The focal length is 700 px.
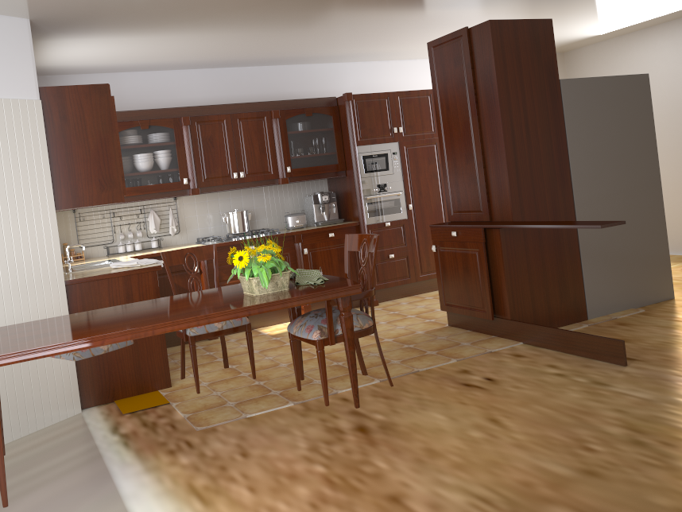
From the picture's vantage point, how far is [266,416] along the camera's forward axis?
3927 millimetres

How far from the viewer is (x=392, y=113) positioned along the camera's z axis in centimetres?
683

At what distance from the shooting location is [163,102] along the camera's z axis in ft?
21.0

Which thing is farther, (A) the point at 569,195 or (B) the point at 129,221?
(B) the point at 129,221

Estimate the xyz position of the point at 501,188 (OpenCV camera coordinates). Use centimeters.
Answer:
(112, -48, 492)

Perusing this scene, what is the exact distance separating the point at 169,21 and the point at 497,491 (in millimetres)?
3584

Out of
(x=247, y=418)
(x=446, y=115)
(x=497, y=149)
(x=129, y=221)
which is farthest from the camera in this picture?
(x=129, y=221)

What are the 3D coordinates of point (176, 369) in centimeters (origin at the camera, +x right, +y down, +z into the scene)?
(-120, 82, 519)

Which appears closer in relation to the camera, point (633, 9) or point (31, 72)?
point (31, 72)

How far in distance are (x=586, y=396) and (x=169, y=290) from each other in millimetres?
3532

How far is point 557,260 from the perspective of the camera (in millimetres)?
5057

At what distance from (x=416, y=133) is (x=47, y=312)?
4.06 m

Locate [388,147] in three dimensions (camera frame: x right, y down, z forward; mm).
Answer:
(463, -1063, 6836)

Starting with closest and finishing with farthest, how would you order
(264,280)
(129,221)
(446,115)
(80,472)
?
(264,280) < (80,472) < (446,115) < (129,221)

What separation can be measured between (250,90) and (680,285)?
4249 mm

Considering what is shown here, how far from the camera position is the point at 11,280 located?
4.01 metres

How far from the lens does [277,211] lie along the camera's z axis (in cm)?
695

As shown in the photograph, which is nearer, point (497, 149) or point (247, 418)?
point (247, 418)

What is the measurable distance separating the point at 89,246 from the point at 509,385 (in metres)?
3.91

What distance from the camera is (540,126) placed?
4.95 metres

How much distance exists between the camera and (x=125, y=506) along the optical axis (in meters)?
2.99

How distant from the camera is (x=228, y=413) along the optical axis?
13.2ft

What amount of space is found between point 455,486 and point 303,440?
93cm
